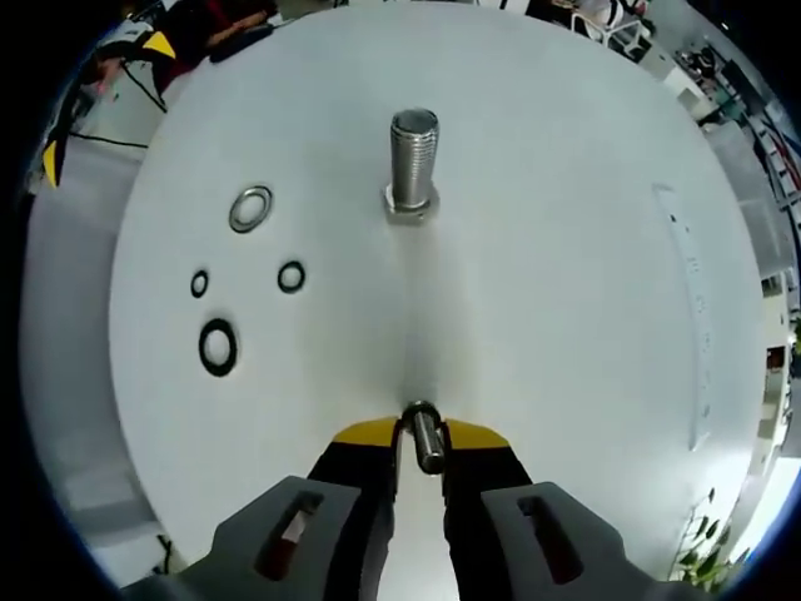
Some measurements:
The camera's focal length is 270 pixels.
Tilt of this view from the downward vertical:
10°
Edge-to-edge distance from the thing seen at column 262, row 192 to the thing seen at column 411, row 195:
7.5 cm
